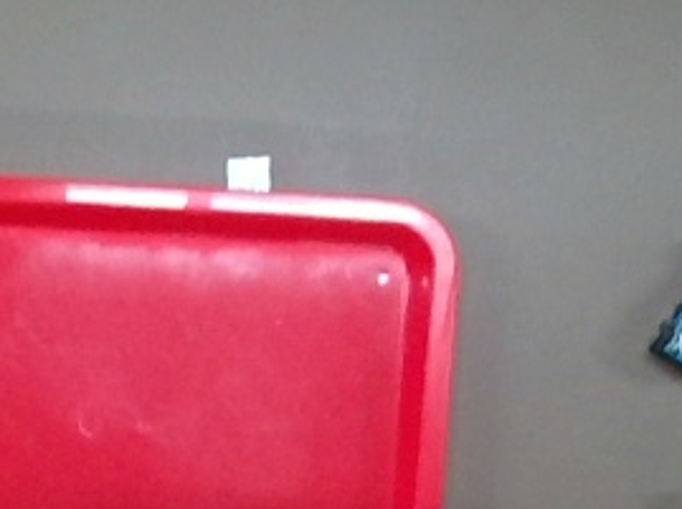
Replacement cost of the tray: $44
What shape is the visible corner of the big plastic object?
The corner is rounded.

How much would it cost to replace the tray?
$44

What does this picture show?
A slightly blurry view of part of a shiny red tray on a plain grey surface, with a small white piece by its top edge and a dark object at the right edge.

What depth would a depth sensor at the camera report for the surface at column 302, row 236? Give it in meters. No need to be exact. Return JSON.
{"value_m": 0.55}

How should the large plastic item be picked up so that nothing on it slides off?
Keep it level, gripping the rim

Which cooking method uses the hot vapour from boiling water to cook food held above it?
Steaming

